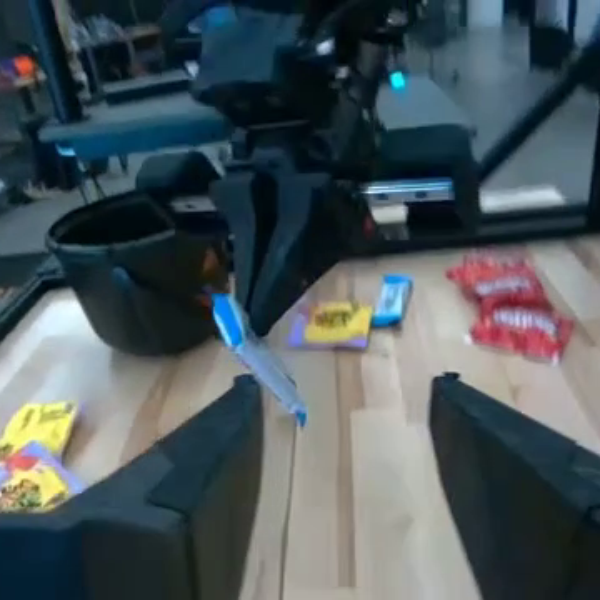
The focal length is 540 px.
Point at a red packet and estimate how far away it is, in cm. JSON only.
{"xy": [522, 330], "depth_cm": 49.5}
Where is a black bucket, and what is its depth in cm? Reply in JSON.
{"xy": [145, 269], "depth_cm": 48.0}
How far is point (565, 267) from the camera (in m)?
0.598
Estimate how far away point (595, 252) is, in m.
0.619
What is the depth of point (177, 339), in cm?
53.3
